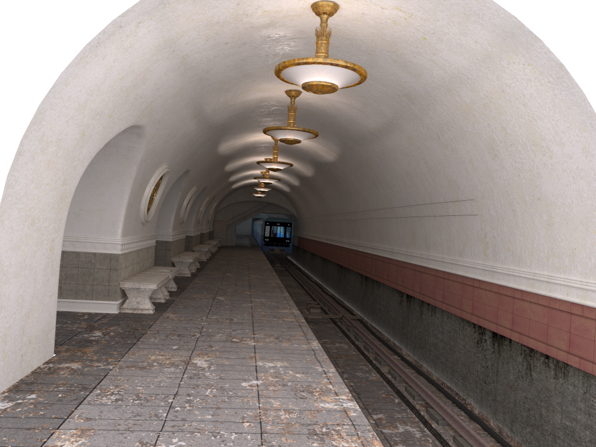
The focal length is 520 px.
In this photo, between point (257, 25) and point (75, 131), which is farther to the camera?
point (257, 25)

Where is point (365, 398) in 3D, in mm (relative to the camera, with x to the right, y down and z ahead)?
(1112, 2869, 8466)

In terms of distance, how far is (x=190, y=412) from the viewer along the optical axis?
429cm

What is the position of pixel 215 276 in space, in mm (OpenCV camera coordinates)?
(-2386, 1543, 14951)

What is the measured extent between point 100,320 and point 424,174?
19.5 feet

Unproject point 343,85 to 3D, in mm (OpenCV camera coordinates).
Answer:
(497, -1498, 5618)

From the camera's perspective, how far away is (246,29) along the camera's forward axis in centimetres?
603

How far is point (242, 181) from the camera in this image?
27.7 m

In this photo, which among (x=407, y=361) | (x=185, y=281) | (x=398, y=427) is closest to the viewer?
(x=398, y=427)

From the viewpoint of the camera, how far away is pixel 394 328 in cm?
1223

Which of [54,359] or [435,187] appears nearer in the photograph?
[54,359]

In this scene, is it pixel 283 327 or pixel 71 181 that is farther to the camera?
pixel 283 327

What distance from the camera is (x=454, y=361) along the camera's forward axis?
28.8ft

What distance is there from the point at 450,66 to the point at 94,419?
5177mm

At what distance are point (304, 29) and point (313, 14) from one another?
0.47m

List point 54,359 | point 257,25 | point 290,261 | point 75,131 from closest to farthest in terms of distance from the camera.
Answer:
point 75,131
point 54,359
point 257,25
point 290,261

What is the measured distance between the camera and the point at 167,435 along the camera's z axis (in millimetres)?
3826

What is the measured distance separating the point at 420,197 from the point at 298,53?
4120 mm

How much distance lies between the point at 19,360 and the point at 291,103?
20.0 feet

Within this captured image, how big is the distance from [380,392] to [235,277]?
707 centimetres

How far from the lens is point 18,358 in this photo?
4794 millimetres

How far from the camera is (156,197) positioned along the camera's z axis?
34.7ft

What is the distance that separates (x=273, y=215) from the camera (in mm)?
58051
